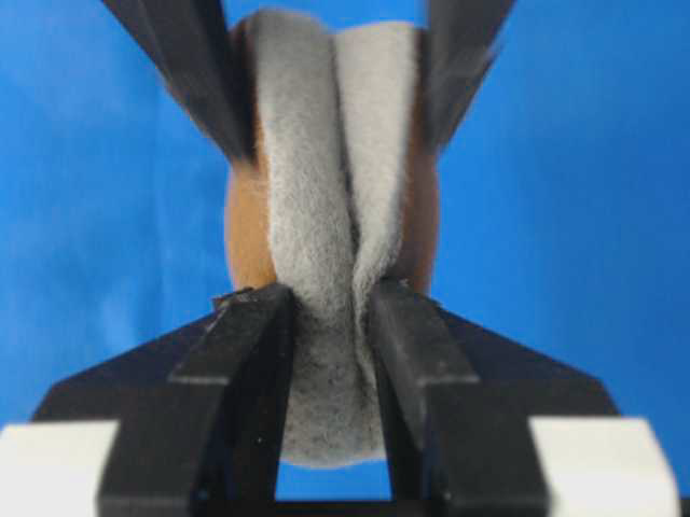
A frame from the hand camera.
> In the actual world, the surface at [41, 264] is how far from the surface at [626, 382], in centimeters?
Somewhere around 24.9 cm.
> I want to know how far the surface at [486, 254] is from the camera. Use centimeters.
Around 29.1 cm.
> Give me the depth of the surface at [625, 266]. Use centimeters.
Maybe 28.4 cm.
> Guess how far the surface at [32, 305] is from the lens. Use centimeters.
Maybe 30.1 cm.
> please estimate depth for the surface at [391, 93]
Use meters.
It's 0.153 m away.
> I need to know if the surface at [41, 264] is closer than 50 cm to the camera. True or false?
True
